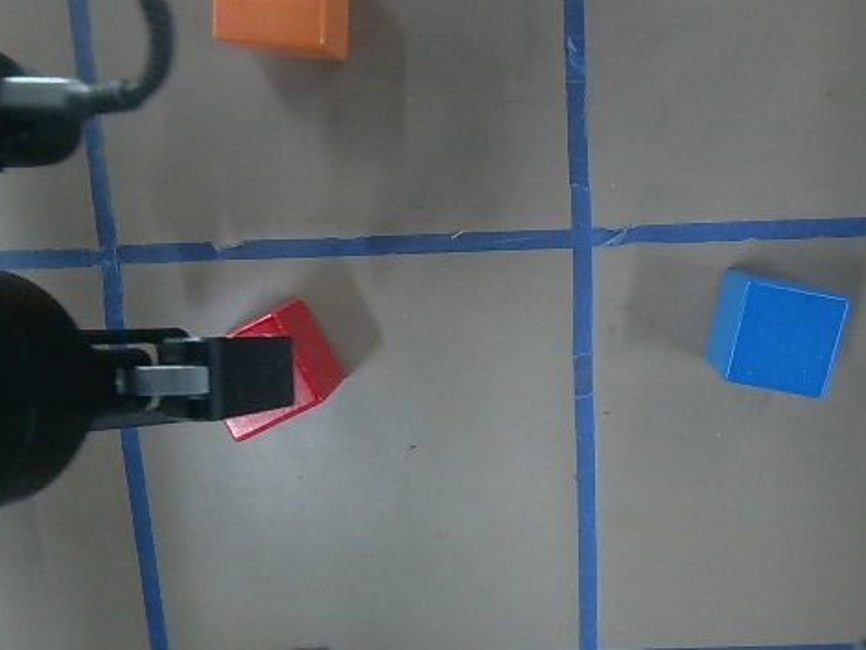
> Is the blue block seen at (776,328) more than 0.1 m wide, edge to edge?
no
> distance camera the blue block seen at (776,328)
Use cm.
39.6 cm
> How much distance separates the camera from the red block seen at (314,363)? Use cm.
41.9 cm
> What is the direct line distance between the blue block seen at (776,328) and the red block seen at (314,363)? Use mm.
221 mm
